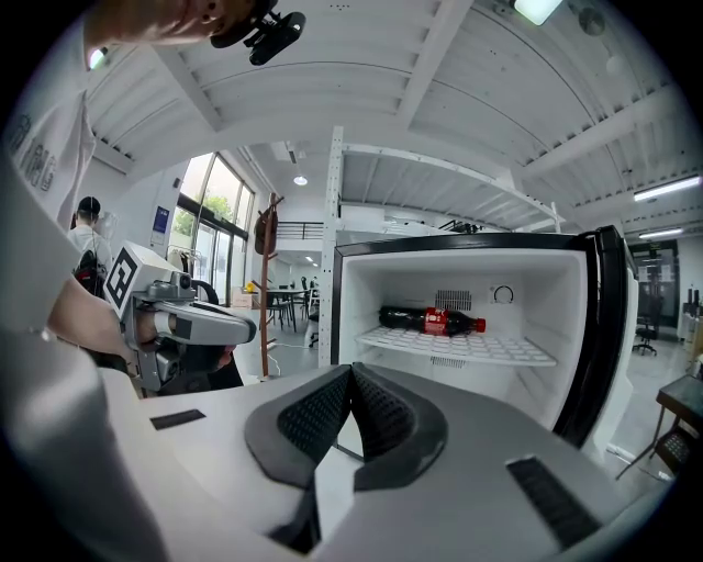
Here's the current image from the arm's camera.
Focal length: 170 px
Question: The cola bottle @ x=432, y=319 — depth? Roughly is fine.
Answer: 1 ft.

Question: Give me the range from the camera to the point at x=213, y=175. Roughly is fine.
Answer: 11 ft.

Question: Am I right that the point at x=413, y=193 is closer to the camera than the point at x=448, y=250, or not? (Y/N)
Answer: N.

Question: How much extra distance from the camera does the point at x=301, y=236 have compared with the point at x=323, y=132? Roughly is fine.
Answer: 16 ft.

